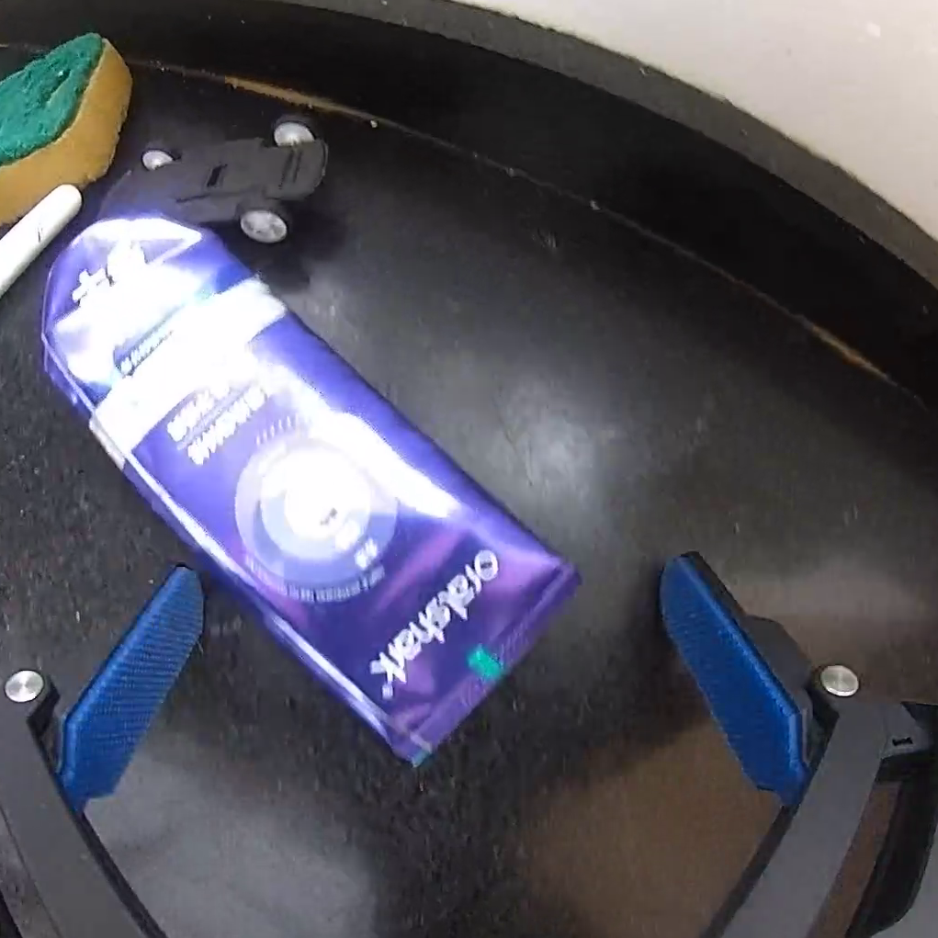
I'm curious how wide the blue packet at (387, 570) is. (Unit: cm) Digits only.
4.5

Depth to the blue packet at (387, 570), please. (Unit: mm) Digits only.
97

